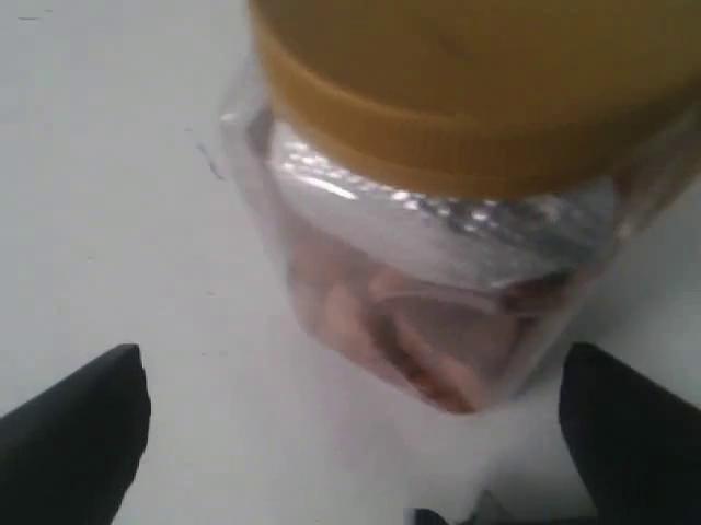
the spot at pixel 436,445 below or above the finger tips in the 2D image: below
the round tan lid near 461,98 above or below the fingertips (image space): above
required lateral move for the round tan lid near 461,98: right
